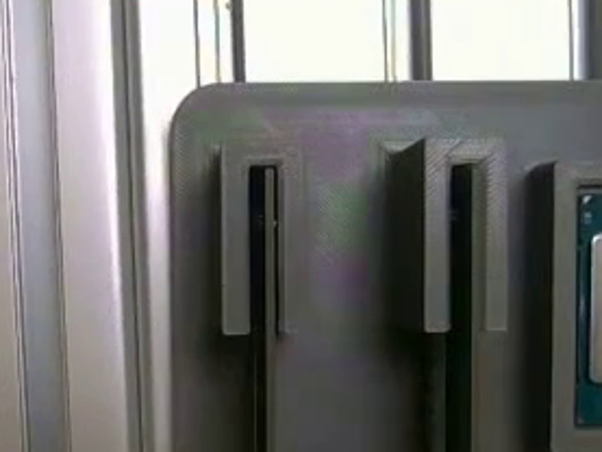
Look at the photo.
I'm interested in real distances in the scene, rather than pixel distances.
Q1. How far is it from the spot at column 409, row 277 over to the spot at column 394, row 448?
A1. About 37 mm.

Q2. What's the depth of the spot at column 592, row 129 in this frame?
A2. About 187 mm.

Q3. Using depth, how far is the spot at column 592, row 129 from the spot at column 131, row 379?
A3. About 108 mm.

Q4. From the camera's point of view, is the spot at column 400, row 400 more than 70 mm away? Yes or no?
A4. Yes.

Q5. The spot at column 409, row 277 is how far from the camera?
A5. About 168 mm.

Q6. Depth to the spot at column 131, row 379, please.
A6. About 177 mm.

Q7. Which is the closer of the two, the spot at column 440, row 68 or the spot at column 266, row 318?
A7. The spot at column 266, row 318.

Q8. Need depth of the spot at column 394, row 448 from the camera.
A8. About 177 mm.

